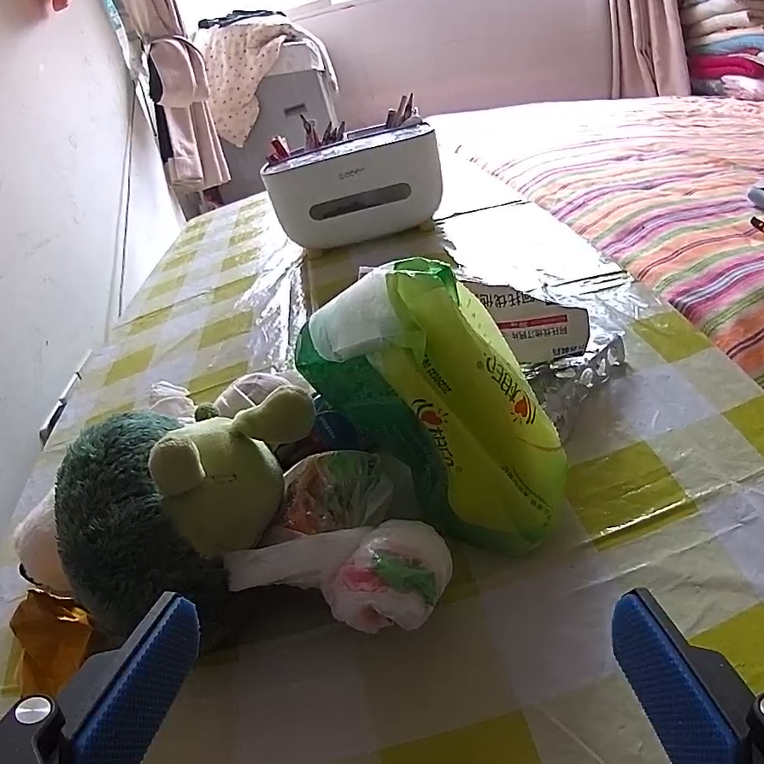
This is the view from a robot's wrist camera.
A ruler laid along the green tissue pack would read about 13.2 cm.
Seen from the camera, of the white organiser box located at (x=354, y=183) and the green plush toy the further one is the white organiser box.
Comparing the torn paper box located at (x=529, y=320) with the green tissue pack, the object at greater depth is the torn paper box.
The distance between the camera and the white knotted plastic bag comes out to 17.7 cm.
